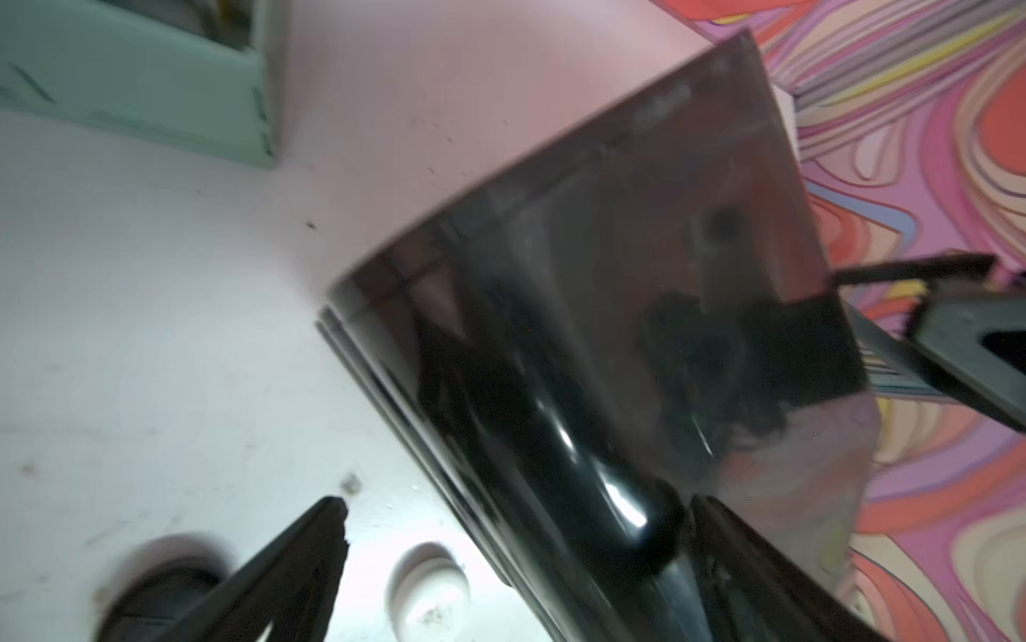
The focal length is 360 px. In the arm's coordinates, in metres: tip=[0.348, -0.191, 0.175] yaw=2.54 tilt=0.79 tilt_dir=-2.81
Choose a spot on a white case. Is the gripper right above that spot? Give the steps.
White case: pixel (427, 588)
Spot straight below the gripper: (387, 431)
Gap right in the picture ≈ 0.024 m
Gap up in the picture ≈ -0.088 m
Picture right, in the arm's axes = (cos(yaw), sin(yaw)) = (cos(2.54), sin(2.54)) = (-0.824, 0.566)
Picture up, in the arm's axes = (-sin(yaw), cos(yaw)) = (-0.566, -0.824)
Move = gap right · picture right + gap up · picture up = 0.024 · (-0.824, 0.566) + (-0.088) · (-0.566, -0.824) = (0.030, 0.086) m
Goal = tip + move = (0.348, -0.191) + (0.030, 0.086) = (0.378, -0.105) m
Distance to move = √(0.030² + 0.086²) = 0.091 m
Lined up (within 0.02 m)? 0.091 ≥ 0.02, so no
